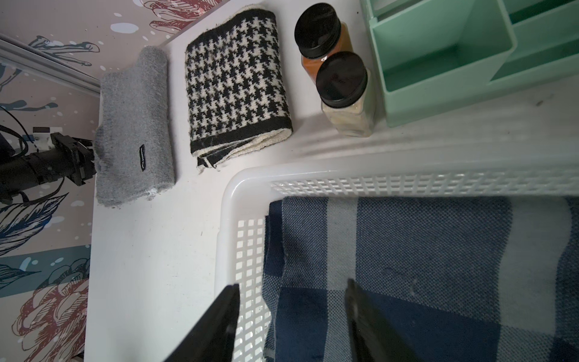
> By how much, and which way, is the navy checked scarf at [423, 266] off to the side of the gripper in cm? Answer in a sentence.
I need to move sideways to line up with the navy checked scarf at [423, 266], and the move is 12.2 cm to the right.
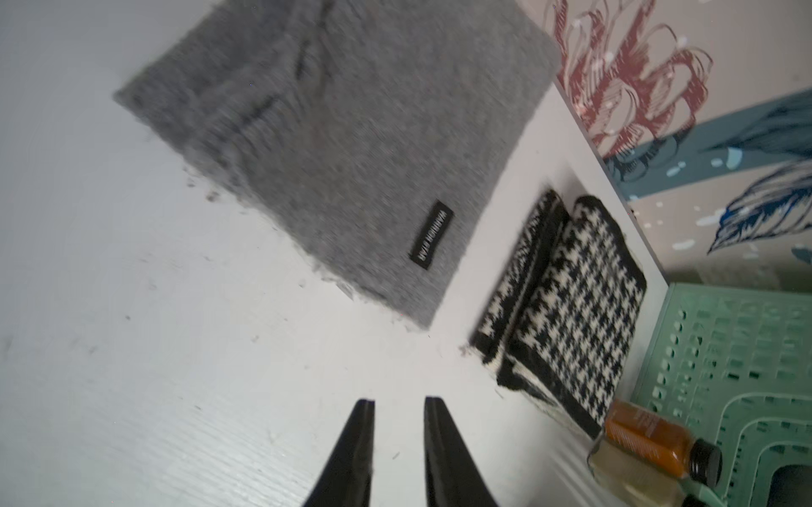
> By how much, and which way, is the grey scarf at [343, 144] off to the side of the gripper in cm? Answer in a sentence.
I need to move sideways to line up with the grey scarf at [343, 144], and the move is 3.8 cm to the left.
